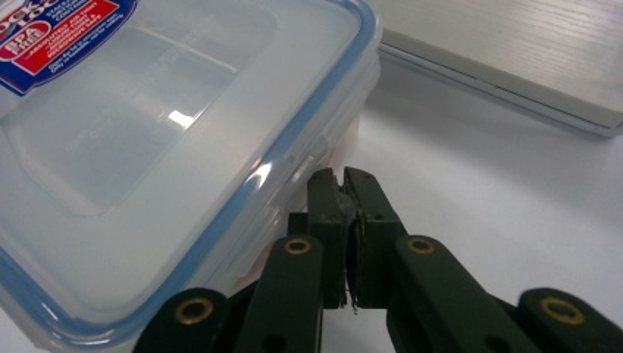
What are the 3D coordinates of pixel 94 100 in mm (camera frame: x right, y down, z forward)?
(-53, -19, 78)

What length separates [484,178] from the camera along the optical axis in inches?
5.65

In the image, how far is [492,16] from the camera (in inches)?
6.52

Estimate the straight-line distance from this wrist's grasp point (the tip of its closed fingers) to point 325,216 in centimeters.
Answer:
3.7

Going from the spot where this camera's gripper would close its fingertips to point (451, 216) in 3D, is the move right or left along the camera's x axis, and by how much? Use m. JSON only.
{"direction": "right", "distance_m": 0.052}

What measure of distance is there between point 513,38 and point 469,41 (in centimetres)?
2.1

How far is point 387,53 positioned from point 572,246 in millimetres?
127

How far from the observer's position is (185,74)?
0.083 metres

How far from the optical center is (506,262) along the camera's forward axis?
0.127 m

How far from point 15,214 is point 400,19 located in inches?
6.98

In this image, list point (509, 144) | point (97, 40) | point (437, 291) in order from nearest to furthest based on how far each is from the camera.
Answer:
point (437, 291) → point (97, 40) → point (509, 144)

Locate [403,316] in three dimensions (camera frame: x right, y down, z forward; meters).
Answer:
(0.019, 0.029, 0.066)

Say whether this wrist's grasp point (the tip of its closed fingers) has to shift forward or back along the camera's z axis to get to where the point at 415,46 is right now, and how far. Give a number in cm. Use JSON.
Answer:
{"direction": "forward", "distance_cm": 5.3}

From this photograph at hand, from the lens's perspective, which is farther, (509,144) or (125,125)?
(509,144)

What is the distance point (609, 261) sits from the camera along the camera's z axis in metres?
0.123

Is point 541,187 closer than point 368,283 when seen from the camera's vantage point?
No

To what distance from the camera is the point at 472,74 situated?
15.7cm

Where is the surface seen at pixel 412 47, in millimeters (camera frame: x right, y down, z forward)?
(53, -67, 166)

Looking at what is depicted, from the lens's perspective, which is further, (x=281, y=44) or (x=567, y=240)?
(x=567, y=240)

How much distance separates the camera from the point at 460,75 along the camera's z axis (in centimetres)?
16.3

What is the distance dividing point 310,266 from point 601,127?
159 millimetres

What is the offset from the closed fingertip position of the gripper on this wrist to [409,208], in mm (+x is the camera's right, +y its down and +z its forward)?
(35, 8, 29)

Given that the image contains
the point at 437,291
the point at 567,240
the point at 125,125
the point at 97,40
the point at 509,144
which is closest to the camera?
the point at 437,291

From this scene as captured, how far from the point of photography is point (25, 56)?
10.2 centimetres

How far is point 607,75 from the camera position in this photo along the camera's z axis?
0.143 meters

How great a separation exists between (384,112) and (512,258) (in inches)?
3.42

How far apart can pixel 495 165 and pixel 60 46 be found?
0.574 ft
